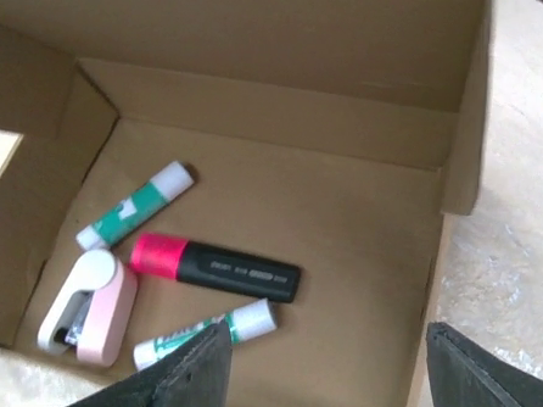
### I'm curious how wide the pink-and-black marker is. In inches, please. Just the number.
1.0

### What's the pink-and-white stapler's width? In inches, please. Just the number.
1.7

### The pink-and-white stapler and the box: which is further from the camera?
pink-and-white stapler

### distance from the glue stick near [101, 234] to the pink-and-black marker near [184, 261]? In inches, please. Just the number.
2.5

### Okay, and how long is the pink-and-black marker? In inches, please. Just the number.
4.2

